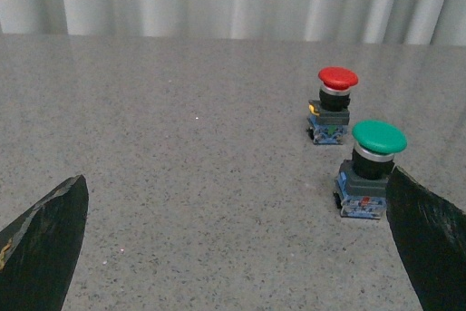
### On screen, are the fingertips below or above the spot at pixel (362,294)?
Above.

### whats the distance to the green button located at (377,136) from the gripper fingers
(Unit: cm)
20.0 cm.

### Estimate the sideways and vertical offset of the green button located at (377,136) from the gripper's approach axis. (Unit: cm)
Right: 12.1 cm, then down: 8.2 cm.

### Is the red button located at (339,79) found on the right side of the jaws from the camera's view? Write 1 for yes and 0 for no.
1

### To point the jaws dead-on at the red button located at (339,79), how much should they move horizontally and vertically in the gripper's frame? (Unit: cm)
Right: 12.7 cm, then down: 8.3 cm.

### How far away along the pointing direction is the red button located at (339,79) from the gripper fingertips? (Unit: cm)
23.6 cm.

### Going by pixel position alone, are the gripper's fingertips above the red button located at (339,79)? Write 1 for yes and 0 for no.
0.

